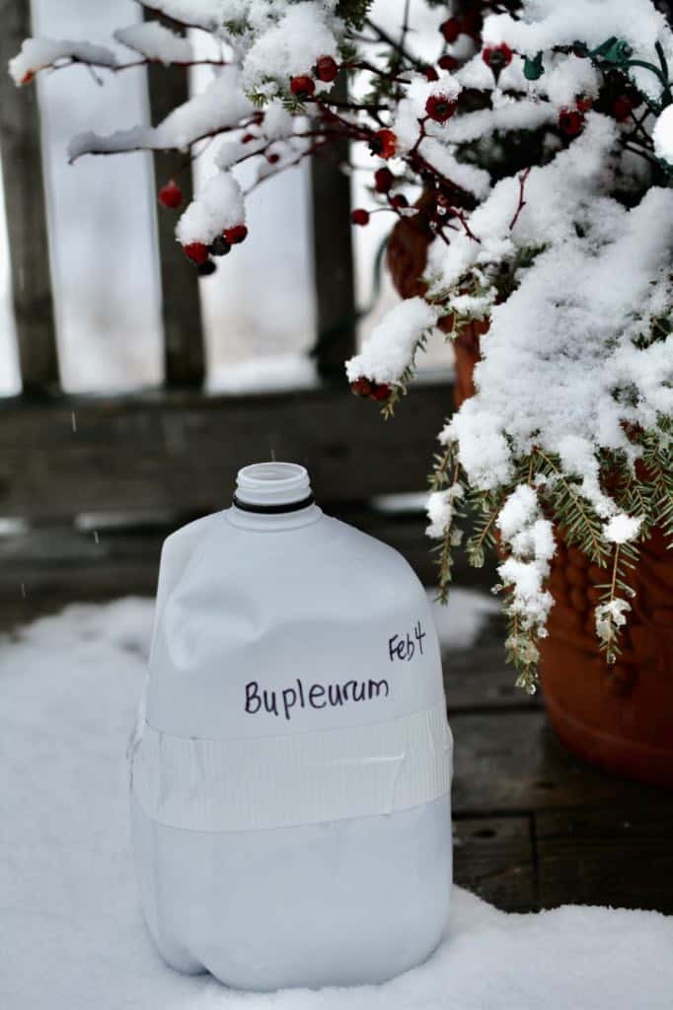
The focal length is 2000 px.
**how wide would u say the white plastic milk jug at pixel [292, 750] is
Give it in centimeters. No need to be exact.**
16

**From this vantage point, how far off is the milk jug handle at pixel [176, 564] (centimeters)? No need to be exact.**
103

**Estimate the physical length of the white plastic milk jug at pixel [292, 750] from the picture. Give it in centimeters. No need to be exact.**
26

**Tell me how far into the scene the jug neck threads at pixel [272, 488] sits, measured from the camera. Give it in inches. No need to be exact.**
39

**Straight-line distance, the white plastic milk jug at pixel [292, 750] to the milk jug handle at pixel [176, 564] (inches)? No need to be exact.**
5

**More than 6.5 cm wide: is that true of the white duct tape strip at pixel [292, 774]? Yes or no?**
No

